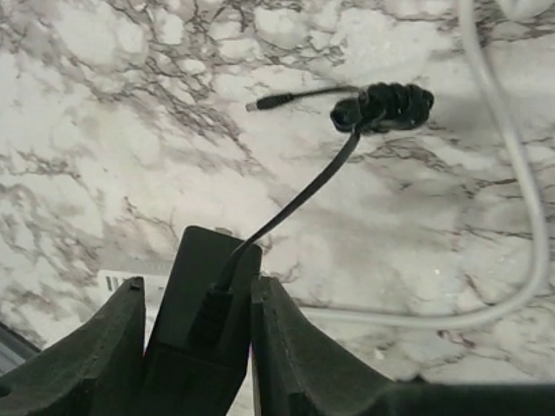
From the surface at [516, 363] to the surface at [352, 351] it is 9.8 centimetres.
Seen from the camera, the surface at [516, 363] lies at a depth of 29.5 centimetres.
Measured in 3D, the distance from the surface at [90, 262] to the surface at [320, 225] is 25.6 centimetres.
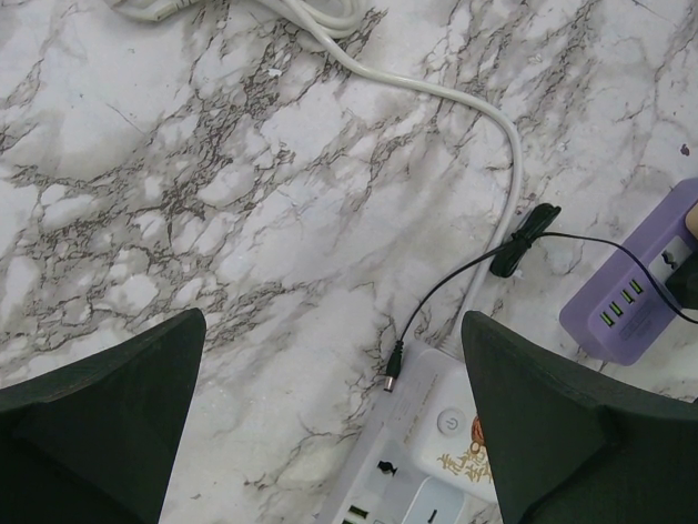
From the surface at [335, 461] to the surface at [488, 292] it is 16.0 centimetres.
Seen from the camera, the surface at [426, 170] lies at a depth of 31.0 centimetres.
Measured in 3D, the distance from the surface at [648, 278] to the surface at [175, 106] is 34.2 centimetres.
